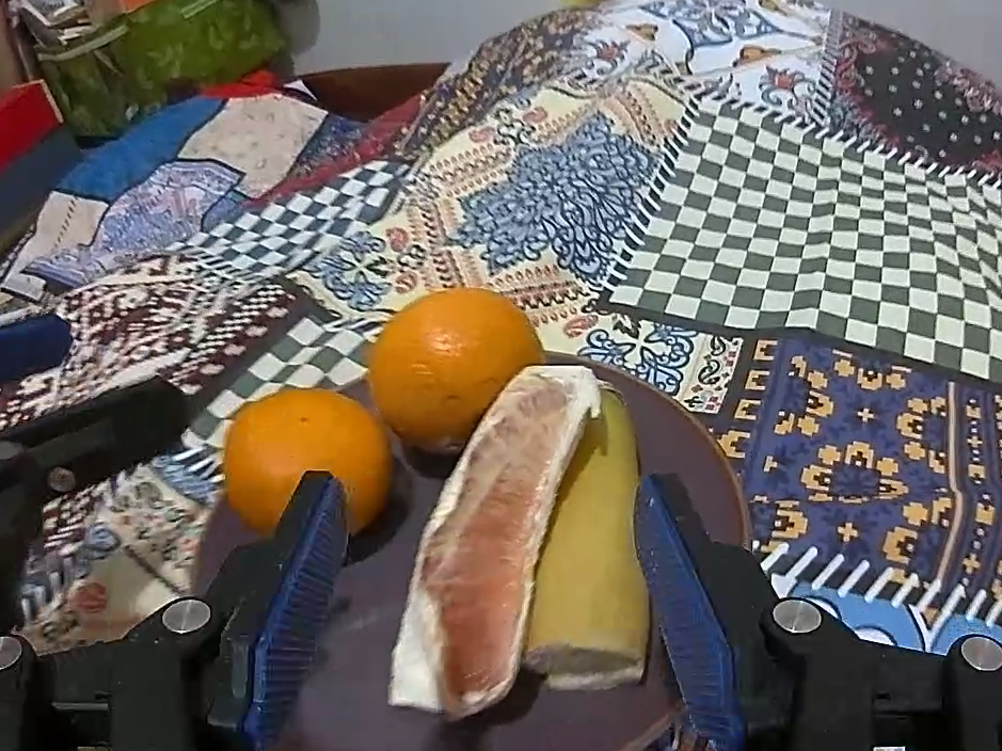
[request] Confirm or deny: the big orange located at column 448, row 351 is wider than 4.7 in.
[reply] Nope
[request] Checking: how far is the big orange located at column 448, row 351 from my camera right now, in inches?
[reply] I'd say 9.0 in.
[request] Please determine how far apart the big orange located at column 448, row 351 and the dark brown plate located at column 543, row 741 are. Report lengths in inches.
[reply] About 5.2 in, straight-line.
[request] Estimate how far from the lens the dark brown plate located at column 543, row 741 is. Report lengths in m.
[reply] Close to 0.157 m.
